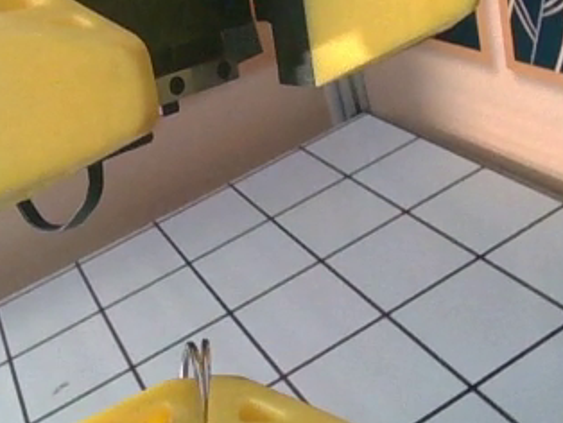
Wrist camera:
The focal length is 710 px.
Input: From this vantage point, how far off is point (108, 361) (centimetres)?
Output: 64.1 centimetres or so.
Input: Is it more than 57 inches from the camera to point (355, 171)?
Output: no
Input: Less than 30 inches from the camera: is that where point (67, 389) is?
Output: yes
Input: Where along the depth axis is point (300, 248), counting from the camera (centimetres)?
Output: Point (300, 248) sits about 71.0 centimetres away.
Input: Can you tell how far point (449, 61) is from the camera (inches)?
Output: I'd say 29.7 inches.
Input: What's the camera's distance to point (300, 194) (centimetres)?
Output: Around 78.9 centimetres.
